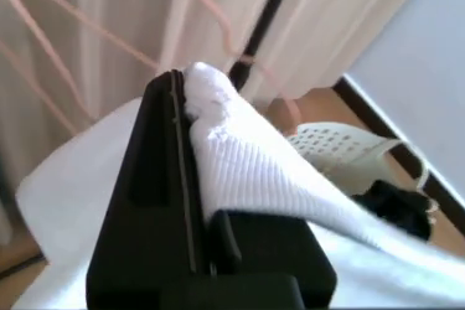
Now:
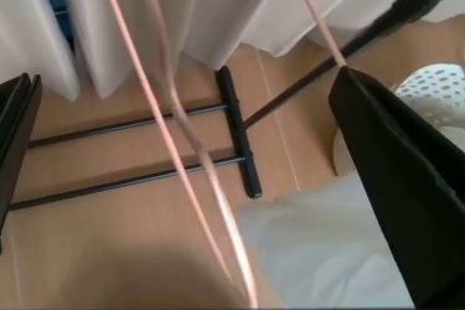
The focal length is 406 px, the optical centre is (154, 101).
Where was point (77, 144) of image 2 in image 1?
[17, 288]
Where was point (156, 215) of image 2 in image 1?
out of view
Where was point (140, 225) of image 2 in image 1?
out of view
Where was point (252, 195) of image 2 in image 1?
hidden
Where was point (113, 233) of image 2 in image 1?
out of view
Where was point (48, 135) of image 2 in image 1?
out of view
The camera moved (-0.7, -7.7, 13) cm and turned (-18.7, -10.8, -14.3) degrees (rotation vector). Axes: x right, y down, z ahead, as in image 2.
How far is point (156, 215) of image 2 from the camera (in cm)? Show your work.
Match in image 1: out of view, so can't triangulate
Depth by eye ≈ 114.7 cm
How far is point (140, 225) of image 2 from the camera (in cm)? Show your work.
Match in image 1: out of view, so can't triangulate
Depth by eye ≈ 113.7 cm
